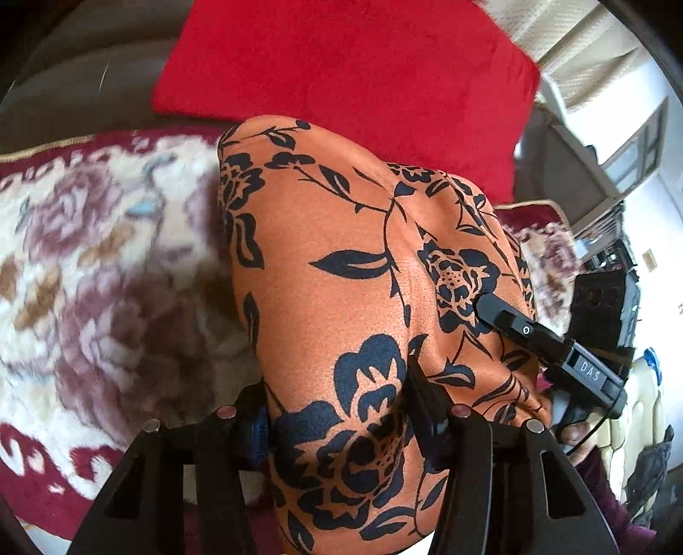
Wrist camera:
whether the surface at <362, 349> is farther from the viewer than the surface at <471, 454>
Answer: Yes
For the surface at <319, 518> and the surface at <363, 145>, whose distance to the camera is larger?
Answer: The surface at <363, 145> is more distant.
At what distance from the camera does the surface at <200, 480> appear? Give it in mm. No need to be exact.
Answer: Approximately 45 mm.
What is the true 3D distance from the surface at <362, 349> to the surface at <360, 231>? Give it in mm. No need to be exact.
Answer: I get 45 mm.
Quick one: depth of the surface at <319, 209>? Give it in mm. No need to be exact.
Answer: Around 96 mm.
Guess how far the surface at <360, 231> is from the lens. Give it in mm. No need to be exact.
Answer: About 99 mm.
